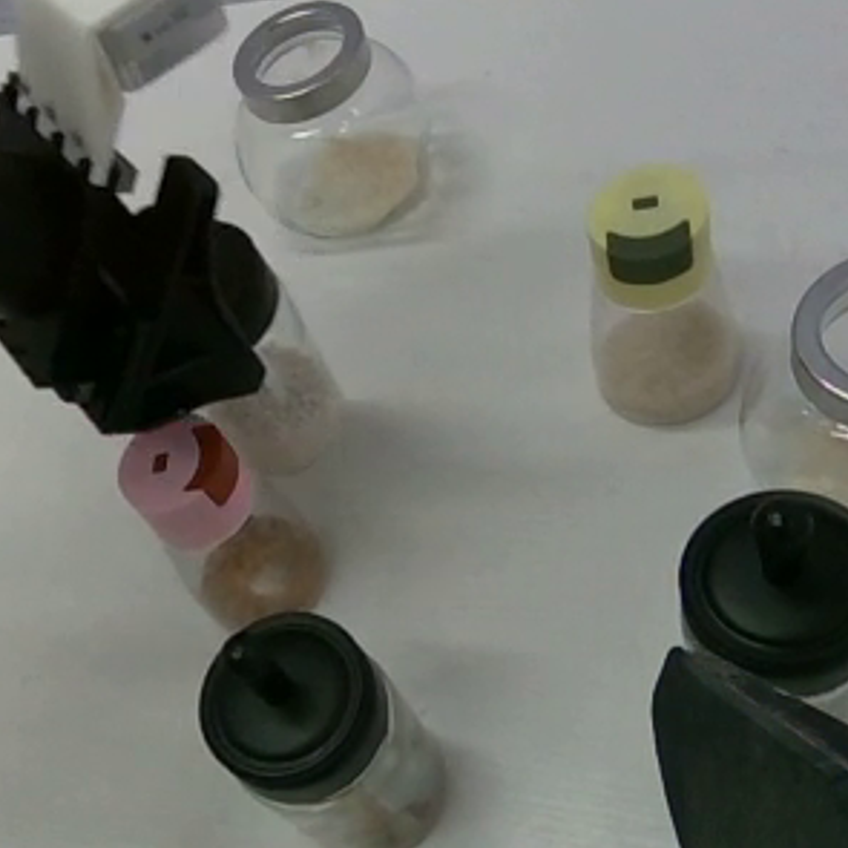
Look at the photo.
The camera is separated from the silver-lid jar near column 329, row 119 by 554 mm.
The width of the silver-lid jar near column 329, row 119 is 98 mm.
